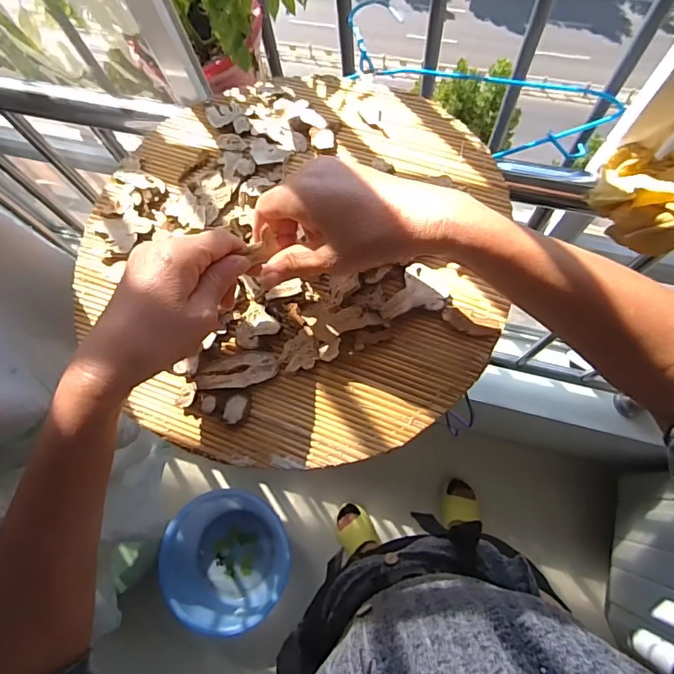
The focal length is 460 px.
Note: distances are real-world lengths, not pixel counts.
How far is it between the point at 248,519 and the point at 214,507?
0.417 feet

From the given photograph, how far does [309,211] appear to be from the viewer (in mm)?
274

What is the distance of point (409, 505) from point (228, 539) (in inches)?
23.03

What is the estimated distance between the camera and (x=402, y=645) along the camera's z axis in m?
0.311

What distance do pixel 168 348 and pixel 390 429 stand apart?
163 millimetres

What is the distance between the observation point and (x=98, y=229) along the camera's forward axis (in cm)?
42.2

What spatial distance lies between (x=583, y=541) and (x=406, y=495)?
747 mm

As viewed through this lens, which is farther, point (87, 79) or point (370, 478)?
point (370, 478)

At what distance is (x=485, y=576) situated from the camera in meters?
0.460

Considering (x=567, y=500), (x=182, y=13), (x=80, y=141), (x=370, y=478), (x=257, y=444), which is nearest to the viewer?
(x=257, y=444)

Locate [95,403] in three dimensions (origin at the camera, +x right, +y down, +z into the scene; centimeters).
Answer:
(-13.4, 3.7, 25.8)

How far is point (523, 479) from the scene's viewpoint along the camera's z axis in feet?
6.288

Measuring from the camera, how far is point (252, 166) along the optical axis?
42.0 centimetres

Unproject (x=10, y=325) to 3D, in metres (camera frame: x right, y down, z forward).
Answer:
(-0.296, -0.011, 0.420)

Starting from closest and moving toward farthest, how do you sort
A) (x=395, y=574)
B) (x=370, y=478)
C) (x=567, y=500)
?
(x=395, y=574), (x=370, y=478), (x=567, y=500)

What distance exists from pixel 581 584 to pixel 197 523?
3.772ft

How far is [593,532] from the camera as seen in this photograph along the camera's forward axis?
1673 mm

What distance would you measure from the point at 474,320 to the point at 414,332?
0.153 ft

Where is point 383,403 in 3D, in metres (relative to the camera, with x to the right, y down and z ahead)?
(0.034, 0.049, 0.343)

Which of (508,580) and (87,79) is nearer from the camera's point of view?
(508,580)

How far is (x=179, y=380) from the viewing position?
36.4 cm

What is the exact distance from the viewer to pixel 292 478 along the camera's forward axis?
1.535 metres

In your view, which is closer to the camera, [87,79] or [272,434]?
[272,434]
